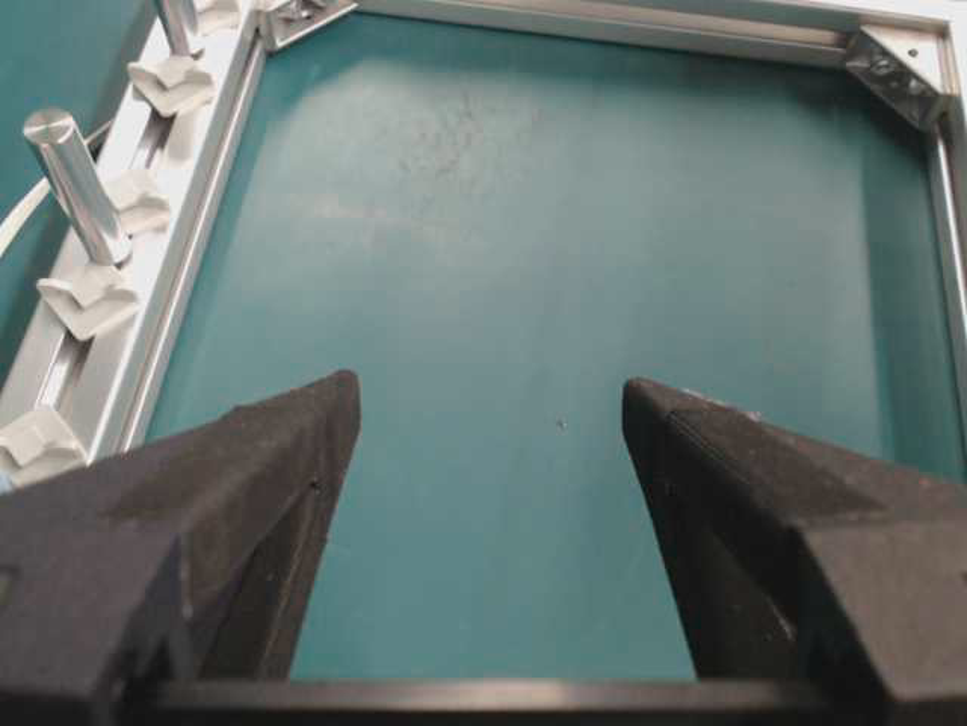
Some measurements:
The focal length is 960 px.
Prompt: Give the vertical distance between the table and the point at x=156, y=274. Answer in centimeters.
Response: 3.0 cm.

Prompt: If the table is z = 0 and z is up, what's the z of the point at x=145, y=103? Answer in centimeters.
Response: 3.2 cm.

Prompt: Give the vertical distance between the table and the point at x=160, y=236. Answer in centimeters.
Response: 3.1 cm.

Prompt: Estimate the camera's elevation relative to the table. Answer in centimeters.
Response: 26.3 cm.

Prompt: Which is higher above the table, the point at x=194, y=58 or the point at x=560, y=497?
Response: The point at x=194, y=58.

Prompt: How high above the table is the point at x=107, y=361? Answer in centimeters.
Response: 3.1 cm.

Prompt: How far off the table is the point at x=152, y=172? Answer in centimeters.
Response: 2.7 cm.

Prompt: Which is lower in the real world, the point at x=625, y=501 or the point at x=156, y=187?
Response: The point at x=625, y=501.

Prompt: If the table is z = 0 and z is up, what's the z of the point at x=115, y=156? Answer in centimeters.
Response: 3.0 cm.

